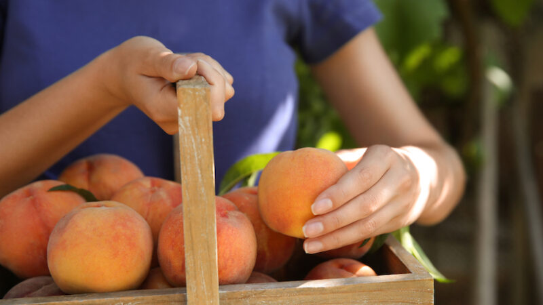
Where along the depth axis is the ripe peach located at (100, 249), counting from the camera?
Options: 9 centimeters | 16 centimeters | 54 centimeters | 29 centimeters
54 centimeters
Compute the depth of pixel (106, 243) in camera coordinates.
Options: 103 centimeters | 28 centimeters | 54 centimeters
54 centimeters
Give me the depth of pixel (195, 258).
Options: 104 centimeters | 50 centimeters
50 centimeters
